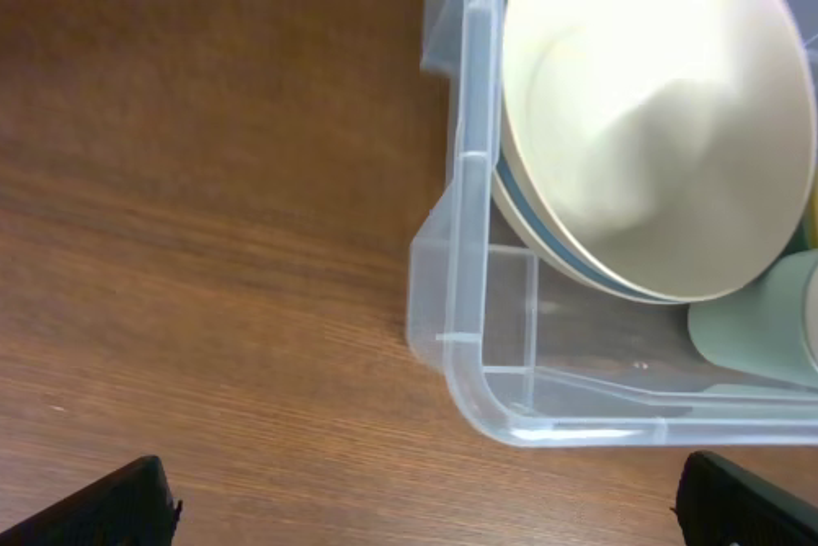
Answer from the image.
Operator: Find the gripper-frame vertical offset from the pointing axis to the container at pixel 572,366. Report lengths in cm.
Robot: Down 10.5 cm.
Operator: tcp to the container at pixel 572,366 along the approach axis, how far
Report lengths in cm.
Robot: 19.5 cm.
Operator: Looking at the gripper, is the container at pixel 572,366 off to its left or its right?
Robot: Right.
